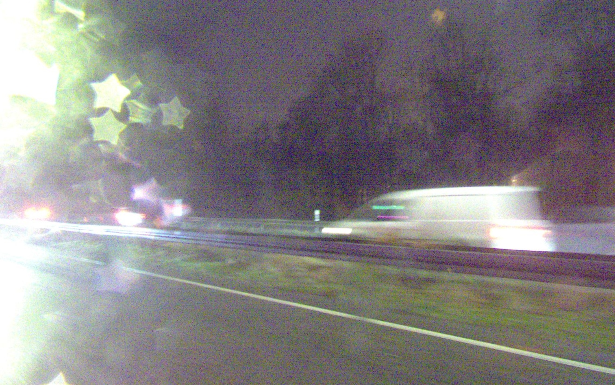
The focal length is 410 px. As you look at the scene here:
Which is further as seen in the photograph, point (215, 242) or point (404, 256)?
point (215, 242)

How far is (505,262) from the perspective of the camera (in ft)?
17.7

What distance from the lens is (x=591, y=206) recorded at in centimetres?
789

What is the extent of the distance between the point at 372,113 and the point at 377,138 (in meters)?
2.37

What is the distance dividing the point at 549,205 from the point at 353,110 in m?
31.6

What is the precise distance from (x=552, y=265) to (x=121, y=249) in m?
10.5

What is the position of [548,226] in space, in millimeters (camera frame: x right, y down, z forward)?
(4459, 608, 7671)

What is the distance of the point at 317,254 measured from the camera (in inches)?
287

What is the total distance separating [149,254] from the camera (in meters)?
10.5

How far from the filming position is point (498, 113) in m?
30.0

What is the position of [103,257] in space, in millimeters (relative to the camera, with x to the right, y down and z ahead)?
(-5529, 1699, 10766)

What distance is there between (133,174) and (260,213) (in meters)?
13.8

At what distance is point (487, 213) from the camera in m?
8.39

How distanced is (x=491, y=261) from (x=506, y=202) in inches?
122

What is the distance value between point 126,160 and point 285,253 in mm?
40818

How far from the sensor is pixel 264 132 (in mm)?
47683

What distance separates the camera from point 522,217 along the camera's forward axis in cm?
798

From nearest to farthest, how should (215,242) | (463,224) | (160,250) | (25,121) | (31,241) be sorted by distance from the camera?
(463,224)
(215,242)
(160,250)
(31,241)
(25,121)

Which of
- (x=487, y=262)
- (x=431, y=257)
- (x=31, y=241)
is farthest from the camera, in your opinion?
(x=31, y=241)

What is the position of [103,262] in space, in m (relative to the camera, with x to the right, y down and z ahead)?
(-5.13, 1.71, 10.04)

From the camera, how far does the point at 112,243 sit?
1256cm

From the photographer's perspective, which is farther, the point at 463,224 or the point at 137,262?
the point at 137,262

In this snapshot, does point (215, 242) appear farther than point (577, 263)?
Yes
